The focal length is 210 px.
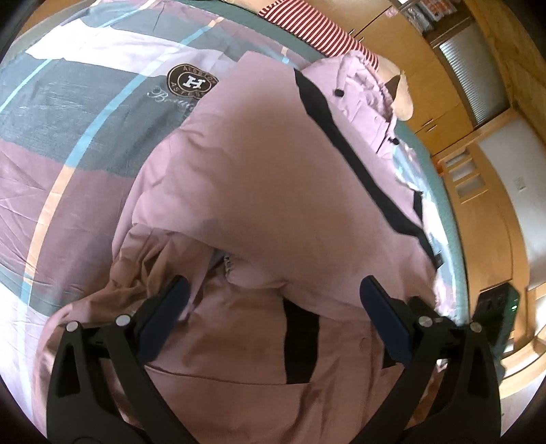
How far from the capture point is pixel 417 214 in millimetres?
299

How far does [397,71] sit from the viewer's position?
664 mm

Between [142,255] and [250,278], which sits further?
[250,278]

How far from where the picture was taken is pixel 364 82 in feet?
1.514

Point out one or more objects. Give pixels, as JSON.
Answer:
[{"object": "plaid cover", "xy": [68, 129]}, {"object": "large pink jacket", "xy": [273, 177]}]

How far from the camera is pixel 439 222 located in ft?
1.980

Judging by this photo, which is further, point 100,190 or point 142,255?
point 100,190

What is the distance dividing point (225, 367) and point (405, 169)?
66.9 centimetres

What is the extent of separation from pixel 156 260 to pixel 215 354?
65mm

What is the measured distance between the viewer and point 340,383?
0.142 metres

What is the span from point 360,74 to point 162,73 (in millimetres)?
516

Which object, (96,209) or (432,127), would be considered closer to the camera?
(96,209)

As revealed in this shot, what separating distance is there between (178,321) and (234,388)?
0.179 feet

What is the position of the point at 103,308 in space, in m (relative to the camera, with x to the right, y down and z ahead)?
(-0.090, 0.048, 0.077)

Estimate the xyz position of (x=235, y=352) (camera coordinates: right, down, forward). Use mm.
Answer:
(-23, 84, 111)

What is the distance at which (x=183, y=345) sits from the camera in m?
0.094

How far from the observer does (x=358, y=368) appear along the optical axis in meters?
0.153

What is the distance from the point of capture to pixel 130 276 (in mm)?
96
